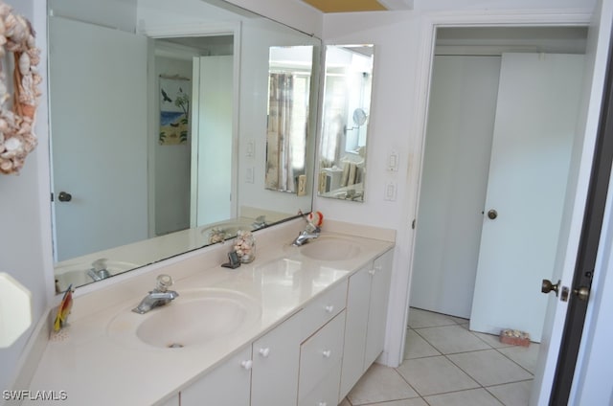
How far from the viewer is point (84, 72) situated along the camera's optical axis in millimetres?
1456

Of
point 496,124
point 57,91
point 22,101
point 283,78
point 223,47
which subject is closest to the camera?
point 22,101

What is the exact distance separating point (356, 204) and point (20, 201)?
6.48 ft

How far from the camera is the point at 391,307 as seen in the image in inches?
110

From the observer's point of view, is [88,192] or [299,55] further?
[299,55]

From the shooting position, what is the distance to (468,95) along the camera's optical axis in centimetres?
337

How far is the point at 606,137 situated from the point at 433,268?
2220 millimetres

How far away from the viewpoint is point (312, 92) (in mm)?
2789

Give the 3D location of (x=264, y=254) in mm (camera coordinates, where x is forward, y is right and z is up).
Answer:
(2311, -214, -263)

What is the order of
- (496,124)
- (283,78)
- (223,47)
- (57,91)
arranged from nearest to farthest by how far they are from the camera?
(57,91) → (223,47) → (283,78) → (496,124)

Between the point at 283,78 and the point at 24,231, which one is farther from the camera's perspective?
the point at 283,78

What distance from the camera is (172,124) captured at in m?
1.88

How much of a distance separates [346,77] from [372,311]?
1.40m

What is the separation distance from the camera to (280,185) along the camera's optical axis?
2.68m

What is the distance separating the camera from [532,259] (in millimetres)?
3234

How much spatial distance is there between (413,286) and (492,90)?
1654 millimetres

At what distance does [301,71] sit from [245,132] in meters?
0.59

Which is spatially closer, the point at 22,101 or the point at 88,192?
the point at 22,101

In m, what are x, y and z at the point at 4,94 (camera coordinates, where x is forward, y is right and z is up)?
(0.76, -0.51, 0.18)

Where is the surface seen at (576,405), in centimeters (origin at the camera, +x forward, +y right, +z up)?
(157, 94, -71)

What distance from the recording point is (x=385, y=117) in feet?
8.71

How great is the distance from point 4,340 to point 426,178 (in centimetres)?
311

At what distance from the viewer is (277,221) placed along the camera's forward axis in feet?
8.47
